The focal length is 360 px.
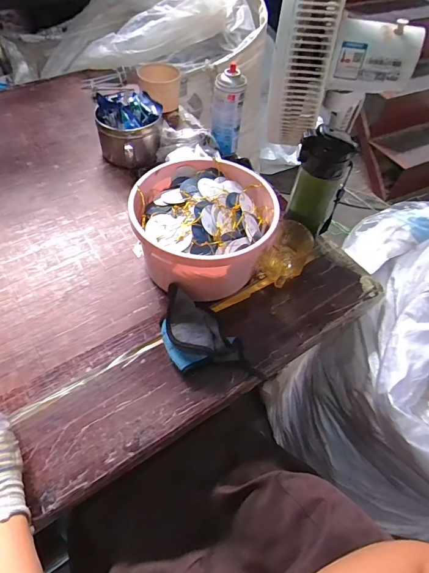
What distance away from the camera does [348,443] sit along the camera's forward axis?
75.7cm

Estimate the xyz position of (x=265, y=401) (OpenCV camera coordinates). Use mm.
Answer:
(172, 388, 1221)

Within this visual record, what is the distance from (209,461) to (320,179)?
0.45 metres

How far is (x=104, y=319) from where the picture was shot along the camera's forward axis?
1.879 ft

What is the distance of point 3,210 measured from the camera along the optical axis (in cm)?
70.0

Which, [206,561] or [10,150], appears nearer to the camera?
[206,561]

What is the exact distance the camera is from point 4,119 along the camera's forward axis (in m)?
0.87

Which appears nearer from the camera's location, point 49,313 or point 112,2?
point 49,313

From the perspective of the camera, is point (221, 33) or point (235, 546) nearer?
point (235, 546)

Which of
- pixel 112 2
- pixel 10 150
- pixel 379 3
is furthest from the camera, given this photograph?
pixel 379 3

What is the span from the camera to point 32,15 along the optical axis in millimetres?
1811

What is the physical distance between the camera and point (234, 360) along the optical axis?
54.2cm

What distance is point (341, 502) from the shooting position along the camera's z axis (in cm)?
51.7

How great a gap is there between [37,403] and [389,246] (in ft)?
3.41

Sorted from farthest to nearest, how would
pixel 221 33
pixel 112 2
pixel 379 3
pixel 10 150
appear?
pixel 379 3
pixel 112 2
pixel 221 33
pixel 10 150

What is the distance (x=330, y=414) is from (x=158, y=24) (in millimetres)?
1112

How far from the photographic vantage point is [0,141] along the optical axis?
818 millimetres

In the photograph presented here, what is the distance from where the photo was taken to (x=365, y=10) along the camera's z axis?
6.576 feet

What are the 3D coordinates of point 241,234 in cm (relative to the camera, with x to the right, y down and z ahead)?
(4.1, -7.7, 54.2)

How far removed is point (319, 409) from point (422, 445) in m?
0.32

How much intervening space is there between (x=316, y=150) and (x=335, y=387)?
0.47 meters

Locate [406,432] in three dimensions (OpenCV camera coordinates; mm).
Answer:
(266, 202, 502)

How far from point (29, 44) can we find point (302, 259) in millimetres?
1788
